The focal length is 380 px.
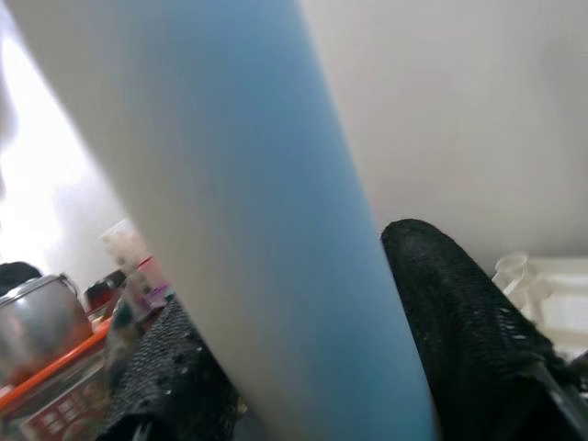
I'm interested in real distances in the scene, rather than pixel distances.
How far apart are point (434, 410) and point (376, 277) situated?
0.026m

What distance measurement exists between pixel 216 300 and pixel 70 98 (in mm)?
42

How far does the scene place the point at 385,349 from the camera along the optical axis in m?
0.060

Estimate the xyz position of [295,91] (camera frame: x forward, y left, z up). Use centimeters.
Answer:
(6.4, 0.1, 2.2)

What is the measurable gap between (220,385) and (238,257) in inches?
0.85

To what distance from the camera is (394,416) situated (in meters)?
0.060

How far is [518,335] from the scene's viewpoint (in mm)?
57

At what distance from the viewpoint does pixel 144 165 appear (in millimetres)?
63

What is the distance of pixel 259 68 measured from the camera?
6.0cm

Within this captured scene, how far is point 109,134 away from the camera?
62mm

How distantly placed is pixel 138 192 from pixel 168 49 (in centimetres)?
2.4

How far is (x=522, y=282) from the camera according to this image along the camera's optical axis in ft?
2.118

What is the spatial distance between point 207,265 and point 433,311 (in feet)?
0.135

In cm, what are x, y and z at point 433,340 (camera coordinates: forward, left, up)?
(6.4, -2.3, -2.1)

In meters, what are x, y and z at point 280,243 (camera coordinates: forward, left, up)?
(0.065, 0.003, -0.004)

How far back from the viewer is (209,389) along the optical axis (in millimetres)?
61

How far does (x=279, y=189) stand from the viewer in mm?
64
